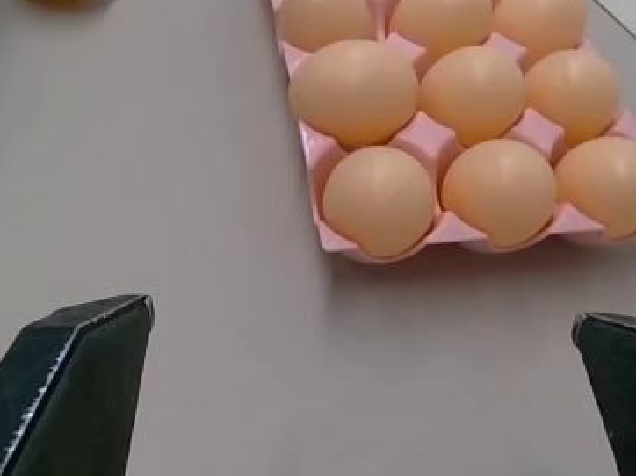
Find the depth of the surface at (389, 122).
approx. 25.9 centimetres
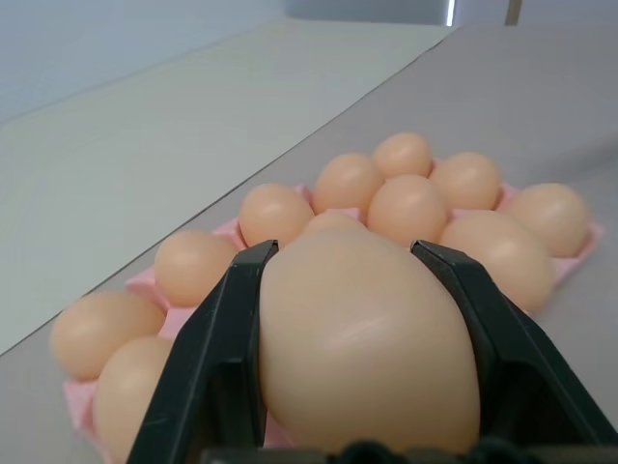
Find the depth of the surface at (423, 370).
approx. 6.1 centimetres
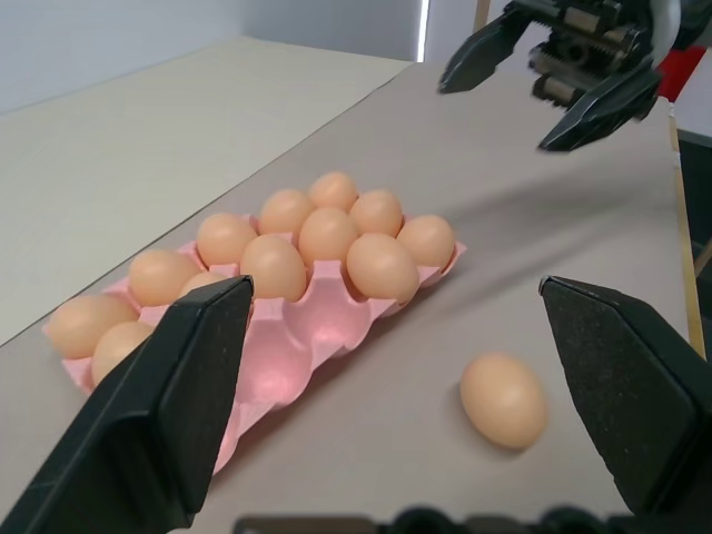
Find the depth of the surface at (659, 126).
approx. 51.8 centimetres
